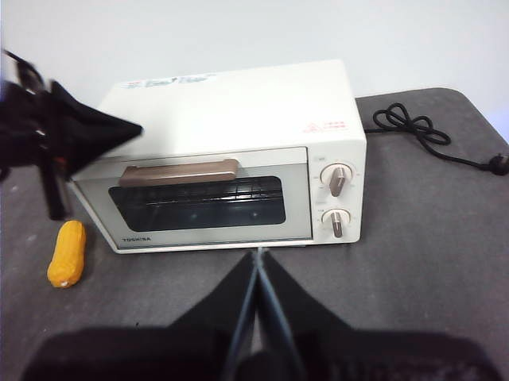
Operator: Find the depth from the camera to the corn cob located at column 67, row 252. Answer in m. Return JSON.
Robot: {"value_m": 0.535}
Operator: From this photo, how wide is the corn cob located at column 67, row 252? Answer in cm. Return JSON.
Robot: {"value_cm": 4.5}
